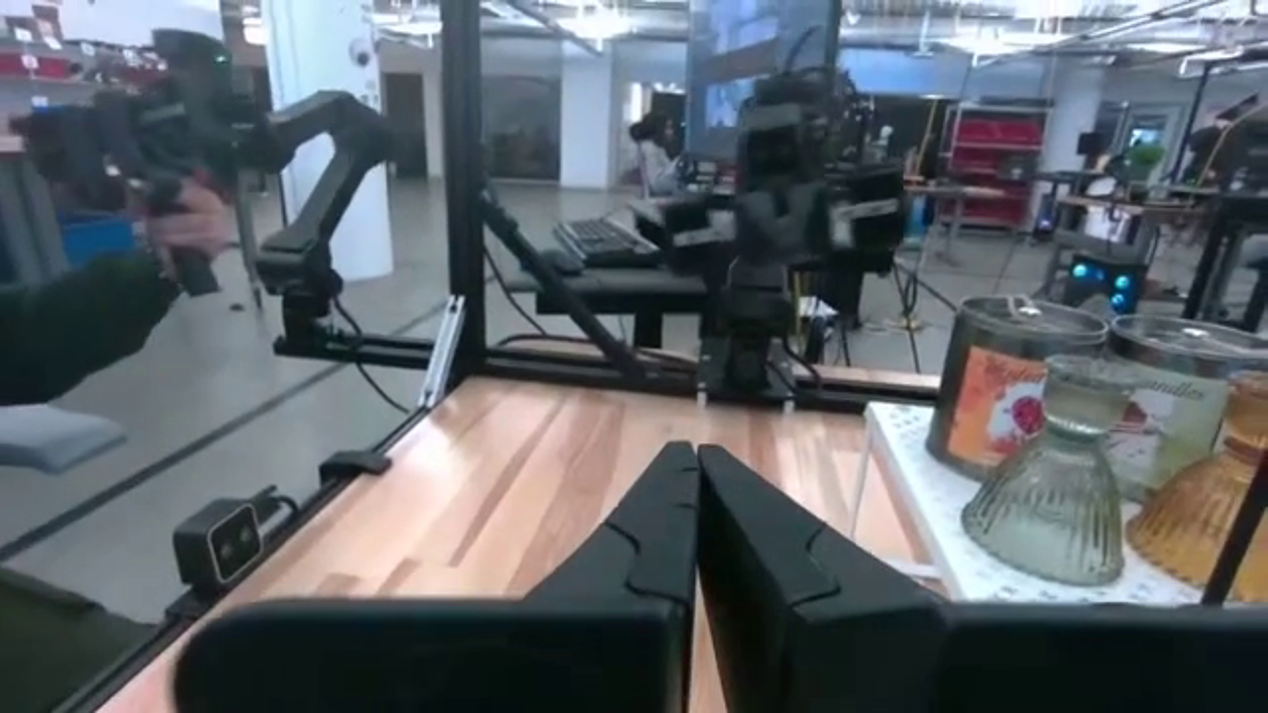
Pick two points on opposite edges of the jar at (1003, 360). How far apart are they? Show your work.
Physical size ≈ 11.1 cm
Edges: (932, 452), (1049, 302)
Apparent size = sqrt((1049 - 932)^2 + (452 - 302)^2) = 190 px
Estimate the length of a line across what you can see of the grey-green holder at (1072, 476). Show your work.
Physical size ≈ 9.8 cm
Edges: (1040, 577), (1054, 357)
Apparent size = sqrt((1054 - 1040)^2 + (577 - 357)^2) = 220 px
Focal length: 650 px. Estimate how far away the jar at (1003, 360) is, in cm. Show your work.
Depth = focal length * physical size / apparent size = 650 * 11.1 / 190 = 38.0 cm
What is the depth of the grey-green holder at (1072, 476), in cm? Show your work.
Depth = focal length * physical size / apparent size = 650 * 9.8 / 220 = 29.0 cm
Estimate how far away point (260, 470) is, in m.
2.057
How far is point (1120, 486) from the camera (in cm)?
34.2
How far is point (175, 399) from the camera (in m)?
2.458
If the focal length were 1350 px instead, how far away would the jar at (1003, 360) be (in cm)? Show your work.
Depth = focal length * physical size / apparent size = 1350 * 11.1 / 190 = 78.9 cm
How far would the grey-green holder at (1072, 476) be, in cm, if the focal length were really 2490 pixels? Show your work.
Depth = focal length * physical size / apparent size = 2490 * 9.8 / 220 = 110.9 cm
